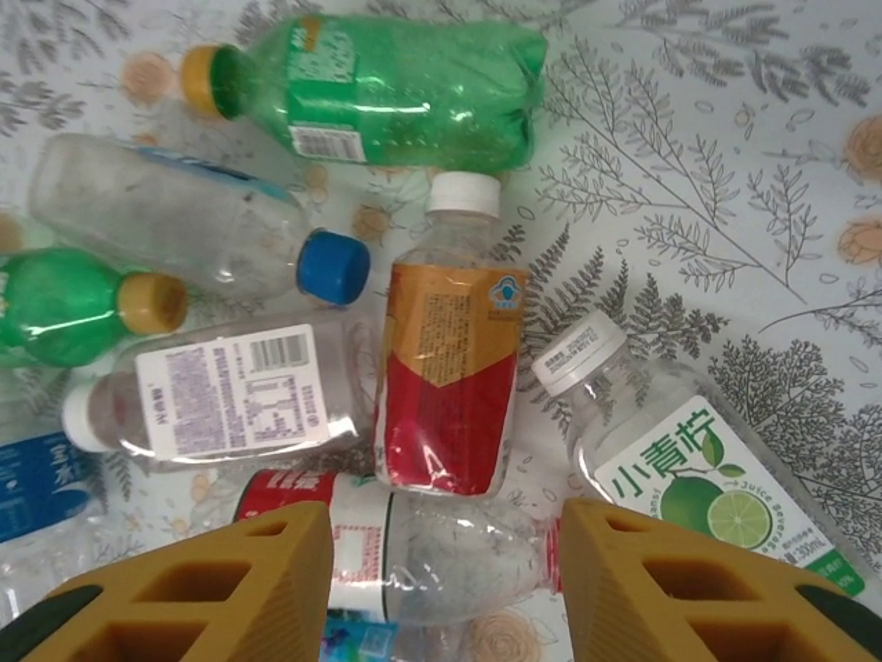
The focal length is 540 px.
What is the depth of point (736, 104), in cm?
23.6
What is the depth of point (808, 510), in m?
0.202
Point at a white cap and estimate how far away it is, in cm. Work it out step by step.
Position in the image: (580, 350)
Opposite edges: (540, 382), (614, 323)
Size in the image = √((614 − 540)² + (382 − 323)²) = 95 px
Real size ≈ 3.9 cm
Depth = focal length × real size / size in the image = 540 × 3.9 / 95 = 22.2 cm
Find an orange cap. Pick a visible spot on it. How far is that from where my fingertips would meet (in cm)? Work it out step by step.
Where the fingertips would meet: at (445, 527), depth ≈ 9.4 cm
Orange cap: at (152, 299), depth ≈ 25.4 cm
Forward = object depth − fingertip depth = 25.4 − 9.4 = 16.0 cm
Right of the fingertips ≈ -13.7 cm
Down from the fingertips ≈ -4.8 cm
Total distance = √(forward² + right² + down²) = √(16.0² + (-13.7)² + (-4.8)²) = 21.6 cm
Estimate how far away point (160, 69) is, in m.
0.294
